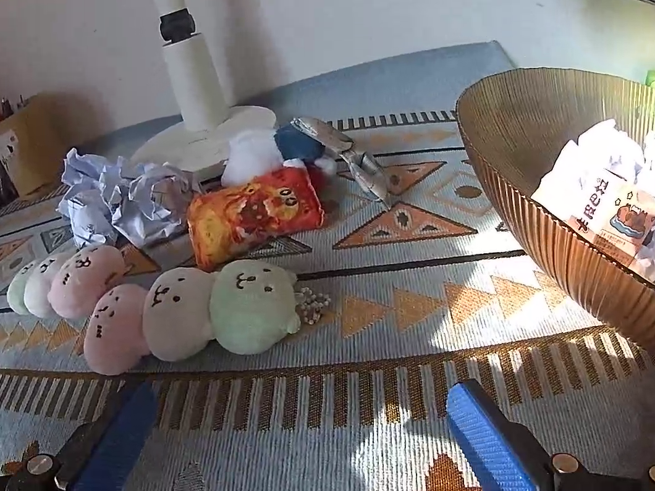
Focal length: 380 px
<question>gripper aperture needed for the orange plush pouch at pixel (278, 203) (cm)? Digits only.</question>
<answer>3.8</answer>
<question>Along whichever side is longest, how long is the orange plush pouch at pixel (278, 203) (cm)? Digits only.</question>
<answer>8.1</answer>
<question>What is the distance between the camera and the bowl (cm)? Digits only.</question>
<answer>21.5</answer>
